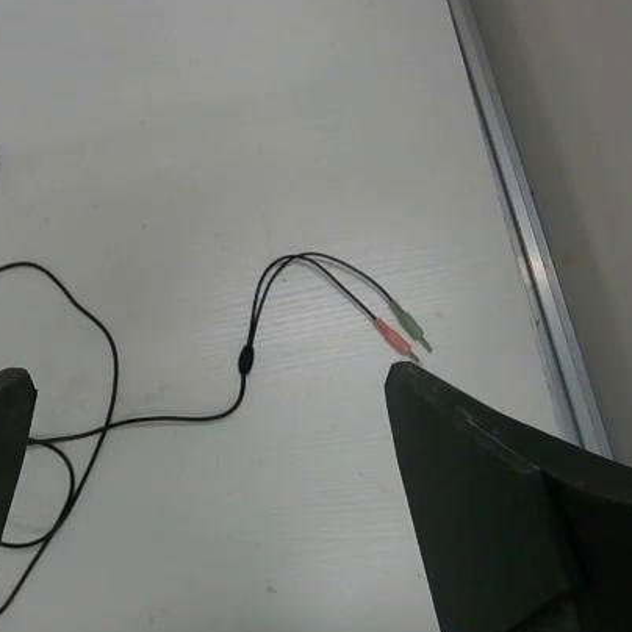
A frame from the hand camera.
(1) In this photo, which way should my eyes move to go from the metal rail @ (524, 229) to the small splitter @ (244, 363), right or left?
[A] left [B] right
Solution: [A]
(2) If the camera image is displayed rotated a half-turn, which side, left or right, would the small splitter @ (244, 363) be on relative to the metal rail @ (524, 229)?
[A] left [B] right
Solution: [B]
